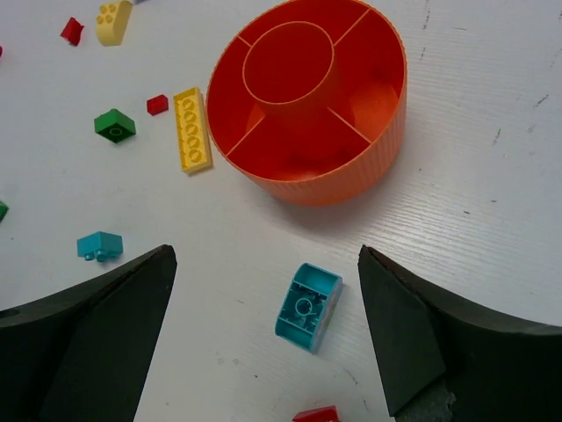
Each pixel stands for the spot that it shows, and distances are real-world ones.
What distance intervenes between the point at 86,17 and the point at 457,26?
1.635 feet

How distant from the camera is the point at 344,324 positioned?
0.286 m

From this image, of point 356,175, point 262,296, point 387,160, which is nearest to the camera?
point 356,175

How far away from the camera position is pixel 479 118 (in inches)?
11.37

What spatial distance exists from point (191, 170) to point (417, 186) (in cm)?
22.4

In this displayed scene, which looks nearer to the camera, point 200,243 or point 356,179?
point 356,179

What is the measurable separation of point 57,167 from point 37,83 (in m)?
0.157

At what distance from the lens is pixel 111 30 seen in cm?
44.6

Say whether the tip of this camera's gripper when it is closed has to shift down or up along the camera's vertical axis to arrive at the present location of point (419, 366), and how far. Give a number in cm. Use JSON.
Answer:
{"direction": "down", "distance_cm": 2.1}

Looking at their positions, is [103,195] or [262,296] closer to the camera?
[262,296]

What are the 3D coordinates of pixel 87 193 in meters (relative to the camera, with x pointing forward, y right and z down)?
(0.417, -0.237, -0.027)

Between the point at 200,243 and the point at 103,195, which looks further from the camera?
the point at 103,195

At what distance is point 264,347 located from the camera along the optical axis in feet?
0.997

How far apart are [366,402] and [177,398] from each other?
0.174 meters

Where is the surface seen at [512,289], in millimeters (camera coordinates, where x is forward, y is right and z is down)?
(253, 172, 55)

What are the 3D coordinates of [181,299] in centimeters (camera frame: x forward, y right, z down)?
(34.2, -10.0, 8.3)

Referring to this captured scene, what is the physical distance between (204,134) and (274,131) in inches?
5.29

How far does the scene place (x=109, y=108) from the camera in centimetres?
43.8

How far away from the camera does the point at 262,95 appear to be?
246mm

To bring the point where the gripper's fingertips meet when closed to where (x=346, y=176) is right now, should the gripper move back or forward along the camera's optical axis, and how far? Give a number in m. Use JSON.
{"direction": "forward", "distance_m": 0.081}

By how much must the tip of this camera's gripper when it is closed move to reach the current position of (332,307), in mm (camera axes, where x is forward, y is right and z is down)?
(130, 48, 57)

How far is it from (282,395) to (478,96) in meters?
0.306

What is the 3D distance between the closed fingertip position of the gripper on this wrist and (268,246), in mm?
175

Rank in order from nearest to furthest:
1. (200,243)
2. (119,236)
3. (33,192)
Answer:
(200,243), (119,236), (33,192)

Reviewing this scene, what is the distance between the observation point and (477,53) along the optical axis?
0.302 metres

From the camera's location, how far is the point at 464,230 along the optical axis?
0.273 meters

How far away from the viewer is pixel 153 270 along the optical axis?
0.125 meters
